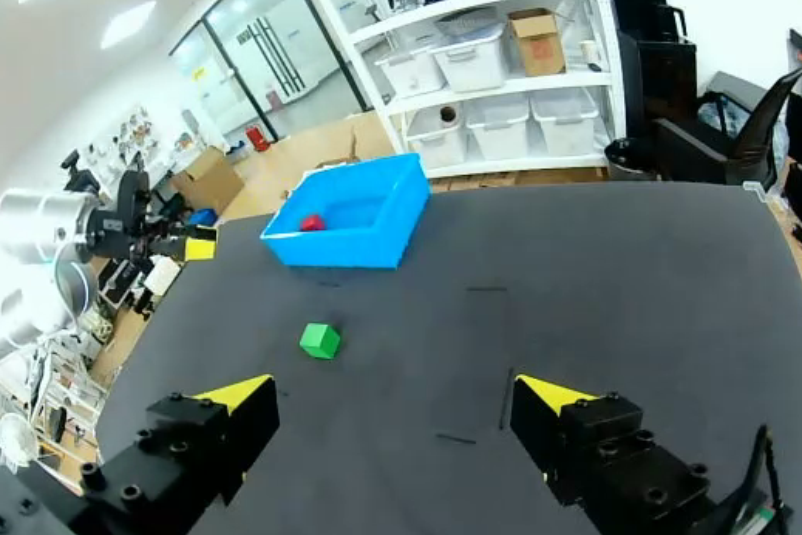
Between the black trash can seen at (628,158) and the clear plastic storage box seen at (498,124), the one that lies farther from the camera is the clear plastic storage box.
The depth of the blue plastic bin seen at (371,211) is 0.528 metres.
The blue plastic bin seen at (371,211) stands 0.070 metres high.
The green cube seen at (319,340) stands 0.027 metres high.
